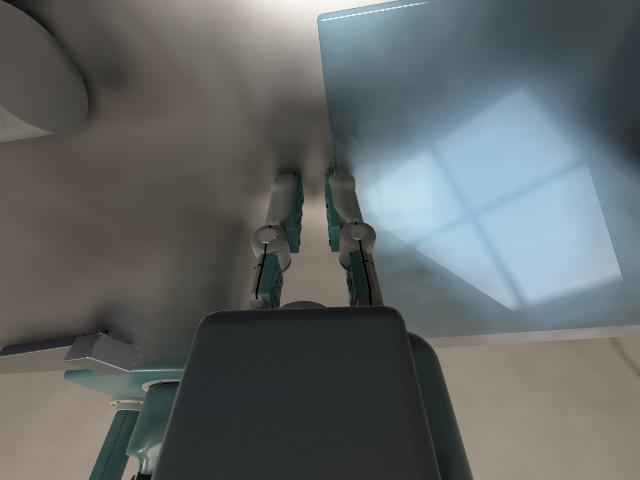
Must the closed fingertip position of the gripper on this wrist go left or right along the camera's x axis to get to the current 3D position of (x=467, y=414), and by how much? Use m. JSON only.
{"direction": "right", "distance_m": 1.132}

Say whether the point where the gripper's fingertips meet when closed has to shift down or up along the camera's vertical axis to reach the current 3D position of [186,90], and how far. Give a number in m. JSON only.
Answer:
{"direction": "up", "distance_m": 0.036}

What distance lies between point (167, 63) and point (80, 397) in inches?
143.29

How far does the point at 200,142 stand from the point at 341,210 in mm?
63

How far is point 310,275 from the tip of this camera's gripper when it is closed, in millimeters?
76

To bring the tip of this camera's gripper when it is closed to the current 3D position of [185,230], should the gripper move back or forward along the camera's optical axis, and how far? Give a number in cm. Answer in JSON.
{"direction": "forward", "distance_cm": 2.9}

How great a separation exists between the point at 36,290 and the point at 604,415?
312.6 centimetres

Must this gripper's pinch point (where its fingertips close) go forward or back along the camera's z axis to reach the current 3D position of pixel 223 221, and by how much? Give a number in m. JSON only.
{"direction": "forward", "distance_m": 0.024}

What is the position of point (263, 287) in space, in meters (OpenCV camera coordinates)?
(-0.017, 0.015, 0.083)

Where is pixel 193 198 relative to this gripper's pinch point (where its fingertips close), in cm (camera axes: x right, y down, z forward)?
(-5.9, -0.4, 1.2)

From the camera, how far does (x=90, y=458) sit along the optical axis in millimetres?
2209

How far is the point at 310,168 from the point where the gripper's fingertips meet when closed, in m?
0.01

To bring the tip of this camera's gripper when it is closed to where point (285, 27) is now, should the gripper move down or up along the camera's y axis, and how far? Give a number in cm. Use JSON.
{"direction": "up", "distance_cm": 4.8}

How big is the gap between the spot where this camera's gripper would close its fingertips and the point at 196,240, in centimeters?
7.8

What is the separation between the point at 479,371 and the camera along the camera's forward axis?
2245mm

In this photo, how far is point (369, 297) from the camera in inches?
3.23

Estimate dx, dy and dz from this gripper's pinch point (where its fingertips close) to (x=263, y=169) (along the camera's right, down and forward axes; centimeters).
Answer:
(-2.2, -1.5, 0.0)

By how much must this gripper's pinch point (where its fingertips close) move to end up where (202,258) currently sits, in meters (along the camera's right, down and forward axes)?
(-0.070, 0.028, 0.048)

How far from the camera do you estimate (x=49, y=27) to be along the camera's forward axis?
8.1 cm

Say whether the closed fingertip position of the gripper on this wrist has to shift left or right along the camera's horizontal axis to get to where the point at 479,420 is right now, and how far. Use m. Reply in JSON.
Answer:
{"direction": "right", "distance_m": 1.204}
